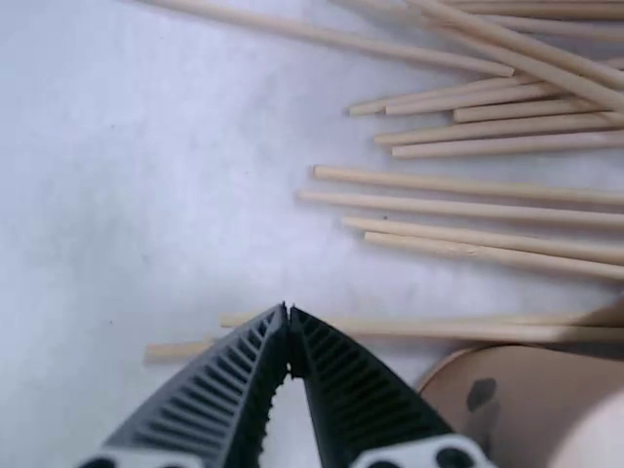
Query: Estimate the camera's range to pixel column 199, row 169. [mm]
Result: 169 mm.
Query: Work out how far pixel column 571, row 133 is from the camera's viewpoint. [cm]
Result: 15.5 cm.
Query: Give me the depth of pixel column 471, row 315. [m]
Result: 0.146 m.
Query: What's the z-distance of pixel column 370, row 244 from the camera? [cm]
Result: 15.5 cm.
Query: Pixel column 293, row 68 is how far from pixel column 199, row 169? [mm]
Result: 54 mm.
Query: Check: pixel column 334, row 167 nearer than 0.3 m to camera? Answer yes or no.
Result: Yes.
